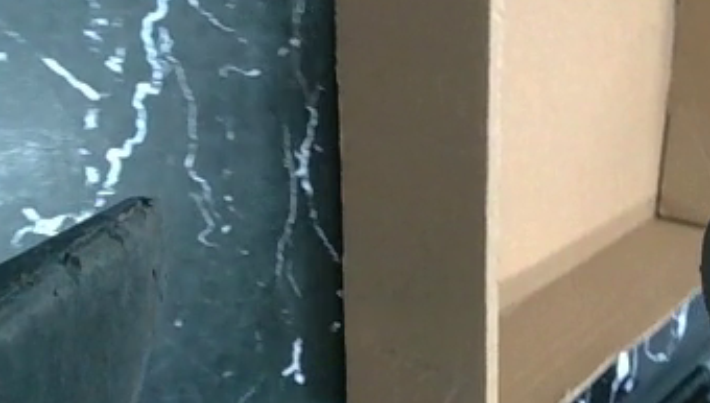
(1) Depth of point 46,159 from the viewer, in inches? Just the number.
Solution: 8.9
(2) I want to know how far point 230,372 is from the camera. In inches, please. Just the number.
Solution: 11.3
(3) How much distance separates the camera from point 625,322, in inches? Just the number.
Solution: 15.4
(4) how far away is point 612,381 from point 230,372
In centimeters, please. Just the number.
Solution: 29.0
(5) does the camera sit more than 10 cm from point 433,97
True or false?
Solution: True.
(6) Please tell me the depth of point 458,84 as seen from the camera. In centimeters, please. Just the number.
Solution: 25.6
